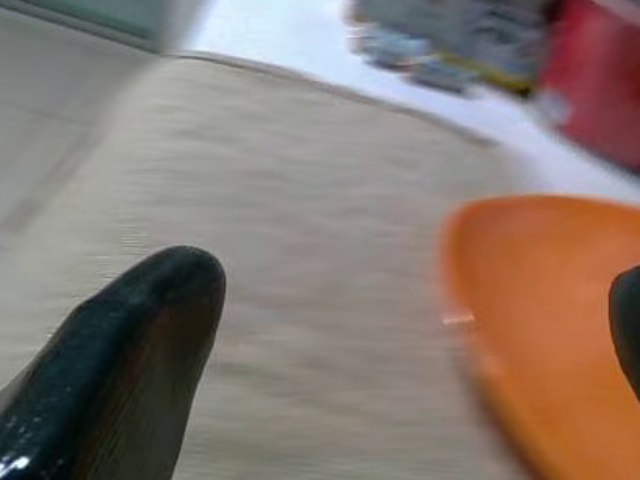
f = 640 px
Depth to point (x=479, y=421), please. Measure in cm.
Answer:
16.4
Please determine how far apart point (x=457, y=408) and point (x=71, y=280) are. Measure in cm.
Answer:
10.5
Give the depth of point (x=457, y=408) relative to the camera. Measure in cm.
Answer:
16.5
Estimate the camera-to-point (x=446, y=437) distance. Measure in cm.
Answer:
15.7
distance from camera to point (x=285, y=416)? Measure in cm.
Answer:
14.7
